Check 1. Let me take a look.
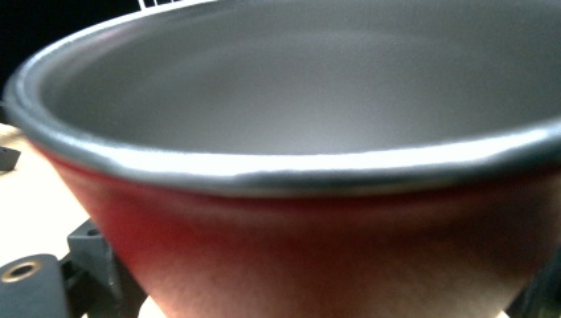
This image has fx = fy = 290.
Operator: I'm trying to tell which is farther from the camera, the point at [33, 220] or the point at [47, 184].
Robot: point at [47, 184]
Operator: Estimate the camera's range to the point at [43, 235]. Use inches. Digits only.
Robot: 8.5
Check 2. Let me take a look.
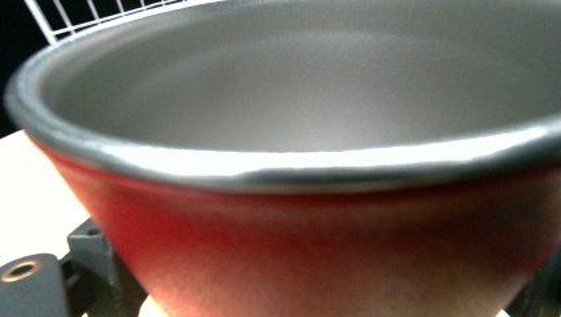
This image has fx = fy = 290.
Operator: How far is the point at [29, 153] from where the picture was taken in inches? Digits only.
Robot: 13.7
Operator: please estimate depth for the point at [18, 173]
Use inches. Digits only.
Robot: 12.5
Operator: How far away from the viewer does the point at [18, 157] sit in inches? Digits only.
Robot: 13.5
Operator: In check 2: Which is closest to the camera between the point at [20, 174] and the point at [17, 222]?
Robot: point at [17, 222]
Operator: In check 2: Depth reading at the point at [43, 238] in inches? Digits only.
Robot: 9.7
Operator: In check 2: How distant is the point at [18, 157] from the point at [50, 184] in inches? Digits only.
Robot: 3.5
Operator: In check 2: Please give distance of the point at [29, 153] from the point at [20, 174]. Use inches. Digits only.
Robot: 1.7
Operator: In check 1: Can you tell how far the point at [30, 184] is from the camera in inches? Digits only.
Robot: 10.5
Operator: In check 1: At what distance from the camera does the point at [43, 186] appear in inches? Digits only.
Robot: 10.4
